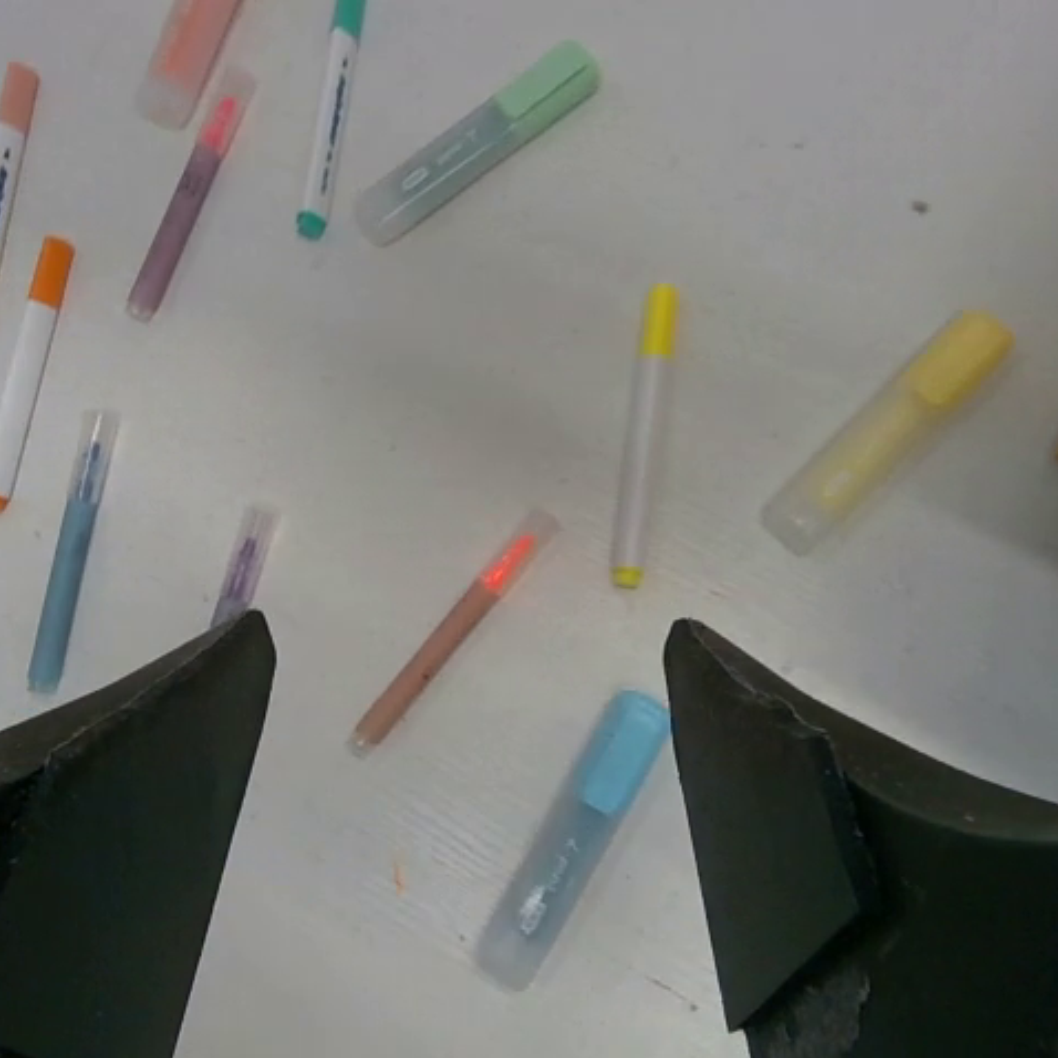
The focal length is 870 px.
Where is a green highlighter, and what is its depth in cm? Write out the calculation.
Location: (563, 78)
Opposite edges: (364, 229), (590, 58)
Span in the image = sqrt((590 - 364)^2 + (229 - 58)^2) = 283 px
Real span ≈ 11.7 cm
Depth = focal length * real span / span in the image = 870 * 11.7 / 283 = 36.0 cm
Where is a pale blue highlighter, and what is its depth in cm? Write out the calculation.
Location: (100, 426)
Opposite edges: (41, 692), (104, 409)
Span in the image = sqrt((104 - 41)^2 + (692 - 409)^2) = 290 px
Real span ≈ 12.2 cm
Depth = focal length * real span / span in the image = 870 * 12.2 / 290 = 36.6 cm
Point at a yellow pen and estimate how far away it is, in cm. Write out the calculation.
Location: (658, 333)
Opposite edges: (624, 588), (663, 285)
Span in the image = sqrt((663 - 624)^2 + (588 - 285)^2) = 305 px
Real span ≈ 12.4 cm
Depth = focal length * real span / span in the image = 870 * 12.4 / 305 = 35.4 cm
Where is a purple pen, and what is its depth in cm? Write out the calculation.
Location: (233, 89)
Opposite edges: (137, 319), (243, 71)
Span in the image = sqrt((243 - 137)^2 + (319 - 71)^2) = 270 px
Real span ≈ 12.2 cm
Depth = focal length * real span / span in the image = 870 * 12.2 / 270 = 39.3 cm
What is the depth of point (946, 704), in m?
0.33
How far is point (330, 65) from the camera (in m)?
0.38
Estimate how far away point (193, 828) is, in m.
0.11
